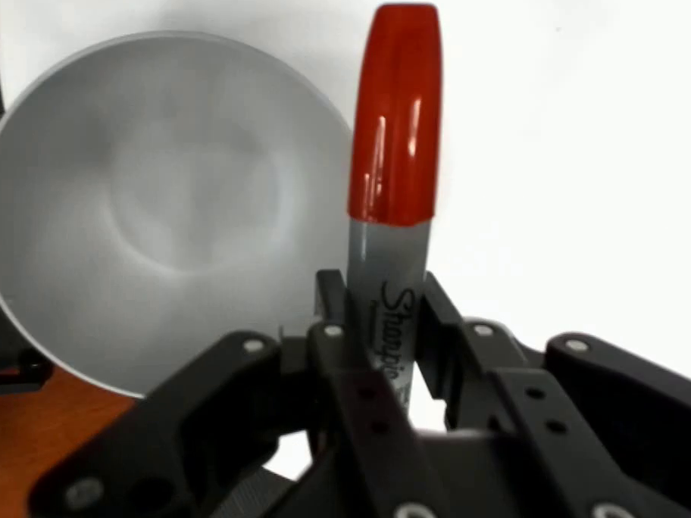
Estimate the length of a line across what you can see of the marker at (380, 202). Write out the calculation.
Actual size ≈ 2.1 cm
Opposite edges: (348, 200), (433, 207)
Size in the image = √((433 − 348)² + (207 − 200)²) = 85 px
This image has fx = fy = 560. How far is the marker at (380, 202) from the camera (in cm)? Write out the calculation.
Distance from the camera = focal length × actual size / size in the image = 560 × 2.1 / 85 = 13.8 cm
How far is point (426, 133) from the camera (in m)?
0.134
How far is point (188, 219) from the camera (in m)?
0.302
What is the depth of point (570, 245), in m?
0.333
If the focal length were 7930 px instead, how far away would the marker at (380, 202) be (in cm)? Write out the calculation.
Distance from the camera = focal length × actual size / size in the image = 7930 × 2.1 / 85 = 195.9 cm
